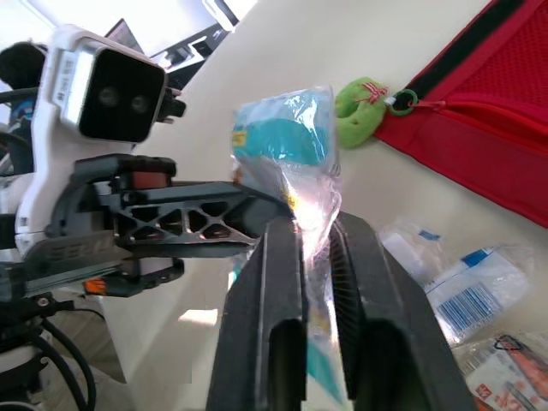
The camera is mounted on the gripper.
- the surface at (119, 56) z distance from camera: 143 mm.
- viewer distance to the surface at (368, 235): 78 mm.
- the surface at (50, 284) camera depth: 114 mm.
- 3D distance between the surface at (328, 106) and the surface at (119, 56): 103 mm.
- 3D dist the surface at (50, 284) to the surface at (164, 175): 60 mm.
